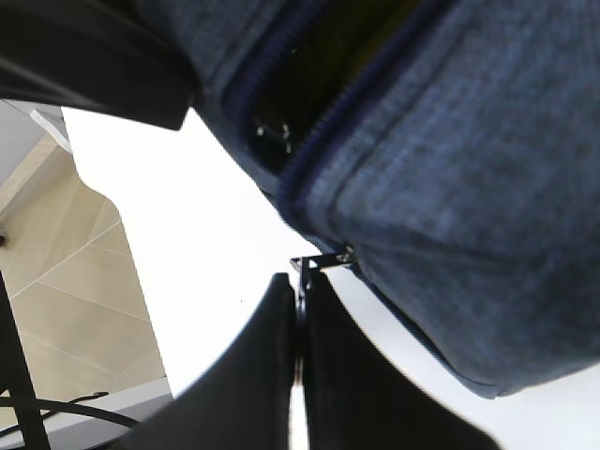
(1) How far apart are point (117,181) and point (183,323) in real space, point to point?
Solution: 13.4 centimeters
(2) Camera distance of point (10,28)?
Solution: 8.2 centimeters
(3) Which is farther away in this picture, point (69,391) or point (49,221)?
Solution: Point (49,221)
